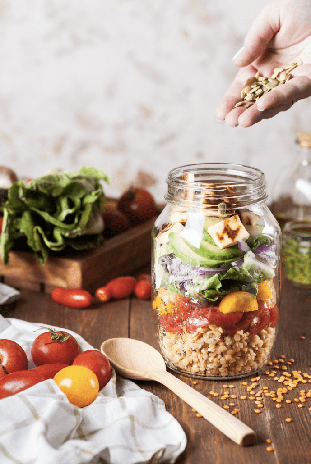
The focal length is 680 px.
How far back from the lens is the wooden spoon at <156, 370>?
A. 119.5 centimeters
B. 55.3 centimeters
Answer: B
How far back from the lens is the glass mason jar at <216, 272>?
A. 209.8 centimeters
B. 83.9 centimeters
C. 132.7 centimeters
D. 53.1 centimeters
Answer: D
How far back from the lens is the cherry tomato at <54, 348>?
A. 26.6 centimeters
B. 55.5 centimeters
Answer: B
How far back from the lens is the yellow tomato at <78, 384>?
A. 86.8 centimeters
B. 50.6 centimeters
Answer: B
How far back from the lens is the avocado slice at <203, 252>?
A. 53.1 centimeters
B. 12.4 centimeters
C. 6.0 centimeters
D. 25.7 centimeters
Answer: A
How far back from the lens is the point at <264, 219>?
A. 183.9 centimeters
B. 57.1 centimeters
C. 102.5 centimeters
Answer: B
